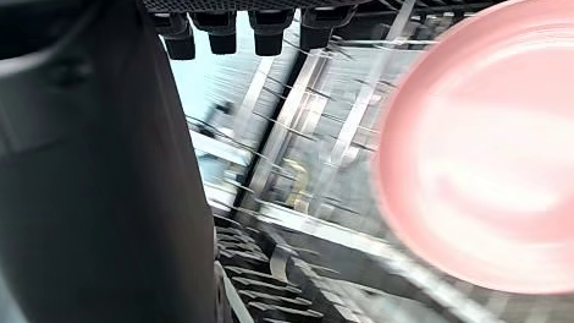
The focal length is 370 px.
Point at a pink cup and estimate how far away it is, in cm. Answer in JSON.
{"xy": [508, 143], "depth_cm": 26.6}
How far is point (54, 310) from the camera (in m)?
0.060
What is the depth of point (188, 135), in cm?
7.7
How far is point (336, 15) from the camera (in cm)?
10.9
